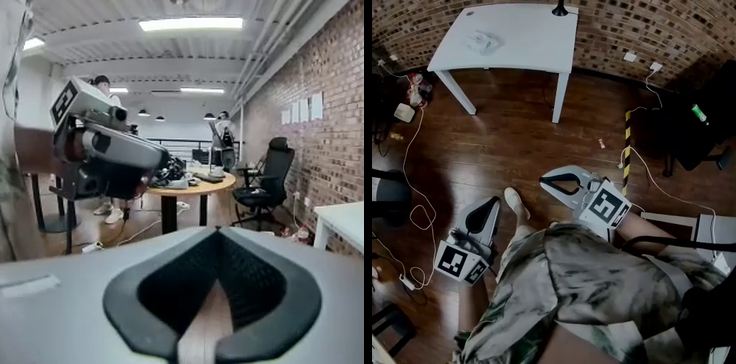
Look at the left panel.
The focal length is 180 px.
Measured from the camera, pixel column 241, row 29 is 1.94 m away.
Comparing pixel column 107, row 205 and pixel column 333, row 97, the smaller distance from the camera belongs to pixel column 333, row 97.
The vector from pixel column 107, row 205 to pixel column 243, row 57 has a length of 3.94 m.
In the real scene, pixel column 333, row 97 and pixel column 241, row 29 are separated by 1.79 m, point to point.
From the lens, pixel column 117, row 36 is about 2.29 m away.
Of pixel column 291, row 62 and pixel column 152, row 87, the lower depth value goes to pixel column 291, row 62.
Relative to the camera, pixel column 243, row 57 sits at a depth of 3.21 m.
